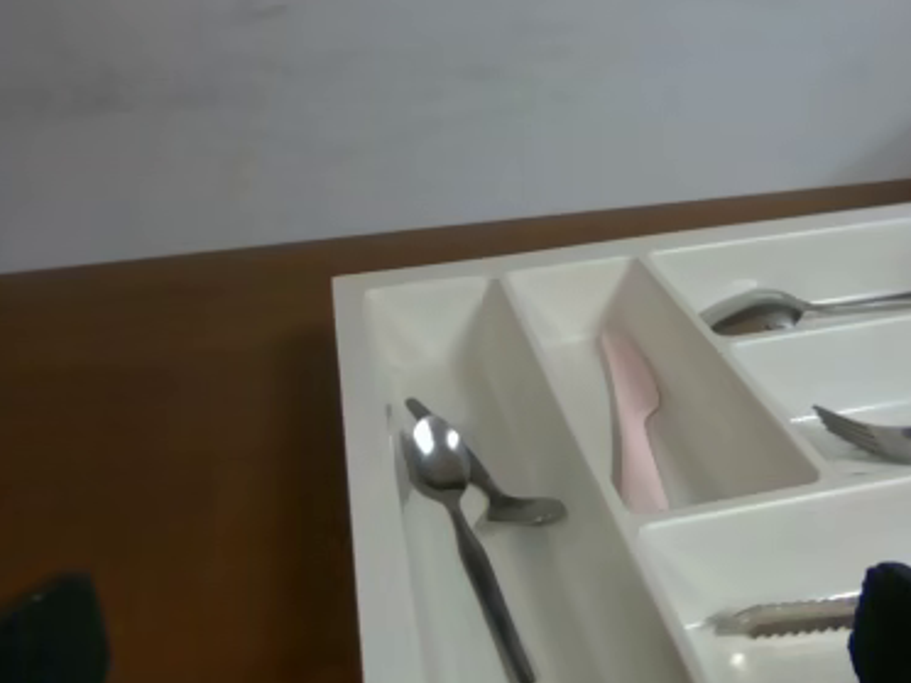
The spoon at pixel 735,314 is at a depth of 18.5 inches.
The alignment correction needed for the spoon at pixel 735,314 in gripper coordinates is 5.8 inches to the right and 5.0 inches down.
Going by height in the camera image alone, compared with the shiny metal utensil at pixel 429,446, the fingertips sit lower.
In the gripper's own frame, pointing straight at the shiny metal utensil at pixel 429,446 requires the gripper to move down.
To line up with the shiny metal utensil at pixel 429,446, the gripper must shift left.
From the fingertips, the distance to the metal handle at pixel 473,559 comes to 9.4 inches.
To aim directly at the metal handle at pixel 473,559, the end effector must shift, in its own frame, down.
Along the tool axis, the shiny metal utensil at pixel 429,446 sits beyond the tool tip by 9.4 inches.
